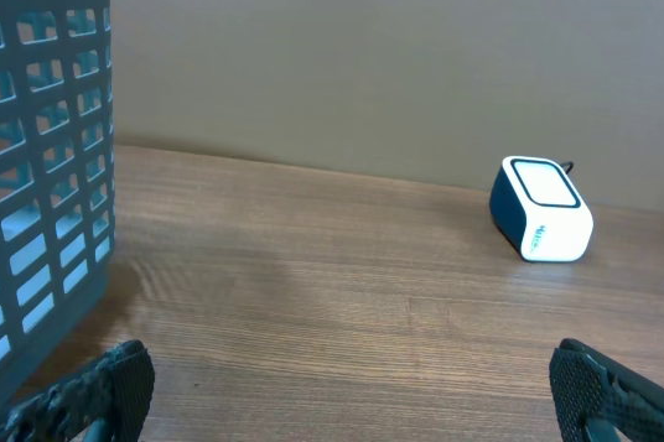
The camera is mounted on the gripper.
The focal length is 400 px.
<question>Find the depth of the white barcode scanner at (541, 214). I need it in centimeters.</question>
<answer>Depth: 45.5 centimeters.</answer>
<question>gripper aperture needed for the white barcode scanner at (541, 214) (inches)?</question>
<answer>About 4.6 inches.</answer>
